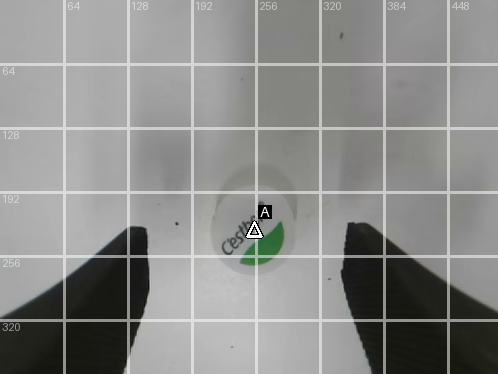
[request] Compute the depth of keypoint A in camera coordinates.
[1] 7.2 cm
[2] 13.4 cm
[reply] 2
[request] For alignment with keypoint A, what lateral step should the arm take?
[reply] 0.3 cm to the right
